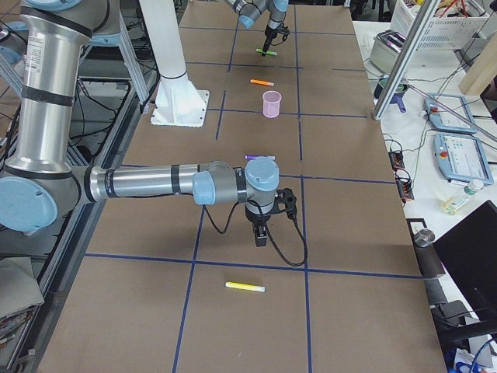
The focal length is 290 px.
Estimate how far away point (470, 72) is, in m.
1.68
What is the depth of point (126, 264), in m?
1.02
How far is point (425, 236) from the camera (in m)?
1.10
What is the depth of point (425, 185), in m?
1.34
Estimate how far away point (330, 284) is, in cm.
98.3
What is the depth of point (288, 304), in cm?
94.3
